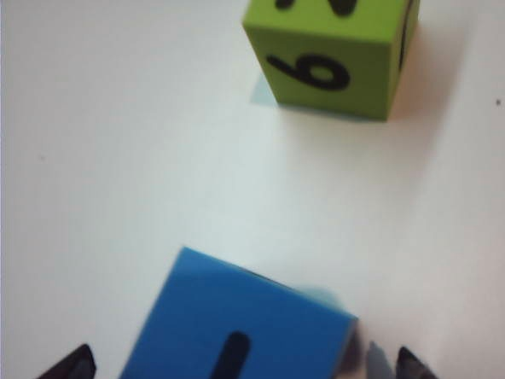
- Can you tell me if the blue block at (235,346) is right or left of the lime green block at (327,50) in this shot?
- left
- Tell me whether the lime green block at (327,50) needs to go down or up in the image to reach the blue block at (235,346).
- down
